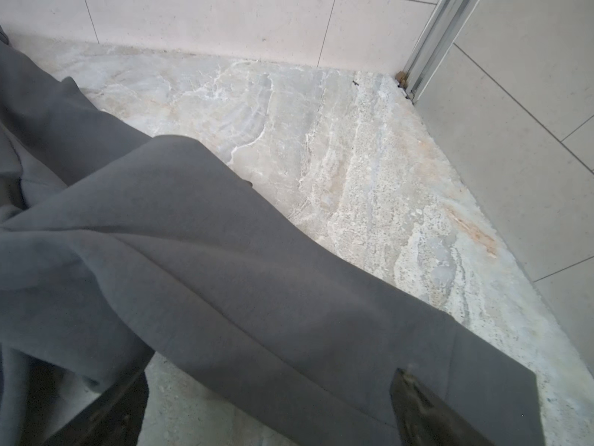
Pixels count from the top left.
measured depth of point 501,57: 0.303m
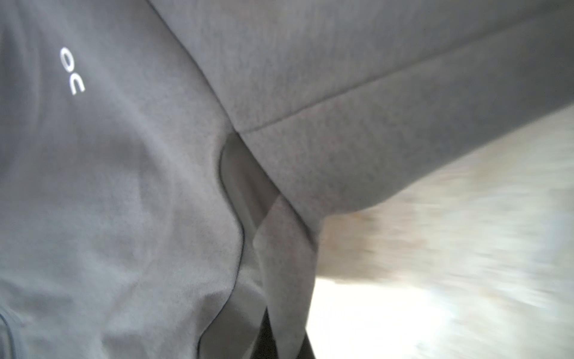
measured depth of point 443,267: 0.093m
